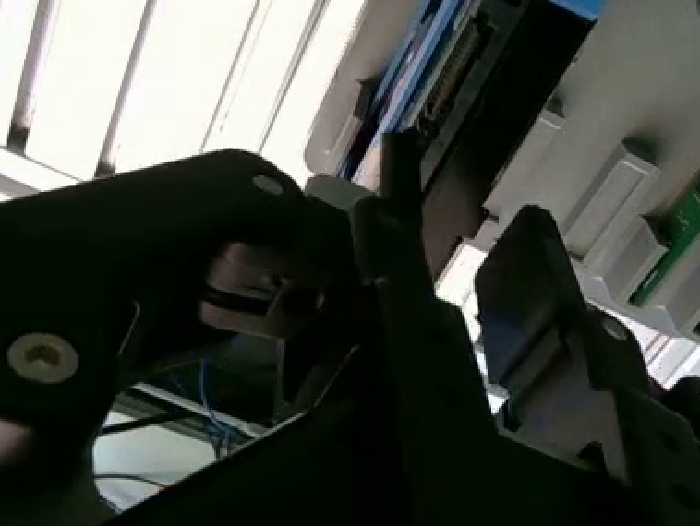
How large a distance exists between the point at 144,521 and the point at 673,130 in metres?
0.287

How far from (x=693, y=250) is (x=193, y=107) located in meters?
0.232

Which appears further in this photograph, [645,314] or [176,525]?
[645,314]

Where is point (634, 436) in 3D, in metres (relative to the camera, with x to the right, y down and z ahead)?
(0.035, 0.021, 0.088)

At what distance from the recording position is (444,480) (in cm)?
6.9

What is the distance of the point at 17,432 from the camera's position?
0.215 ft

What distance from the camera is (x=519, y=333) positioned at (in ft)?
0.418

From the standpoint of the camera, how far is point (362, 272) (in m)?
0.103

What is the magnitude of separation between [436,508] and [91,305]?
0.041 metres

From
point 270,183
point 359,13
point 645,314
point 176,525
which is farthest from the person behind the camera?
point 645,314

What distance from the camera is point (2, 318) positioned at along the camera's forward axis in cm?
7.4

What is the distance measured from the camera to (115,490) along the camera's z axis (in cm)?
148.8

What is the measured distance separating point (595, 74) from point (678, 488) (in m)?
0.236

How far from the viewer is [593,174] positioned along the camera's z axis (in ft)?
1.008

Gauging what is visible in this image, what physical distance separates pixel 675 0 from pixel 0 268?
0.268 metres

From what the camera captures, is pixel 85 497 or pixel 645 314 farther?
pixel 645 314

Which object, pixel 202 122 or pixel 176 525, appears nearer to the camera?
pixel 176 525

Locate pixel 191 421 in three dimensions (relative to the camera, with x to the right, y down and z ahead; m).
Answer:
(-0.289, 0.291, 1.367)

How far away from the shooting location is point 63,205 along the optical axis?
0.299 feet

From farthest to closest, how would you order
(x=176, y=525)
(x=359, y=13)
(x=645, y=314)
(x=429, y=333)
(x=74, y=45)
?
1. (x=645, y=314)
2. (x=74, y=45)
3. (x=359, y=13)
4. (x=429, y=333)
5. (x=176, y=525)

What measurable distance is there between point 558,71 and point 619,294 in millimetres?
194

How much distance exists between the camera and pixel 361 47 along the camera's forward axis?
0.295 m

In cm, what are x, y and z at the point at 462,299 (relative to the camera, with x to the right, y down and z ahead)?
(5.6, 1.8, 35.7)
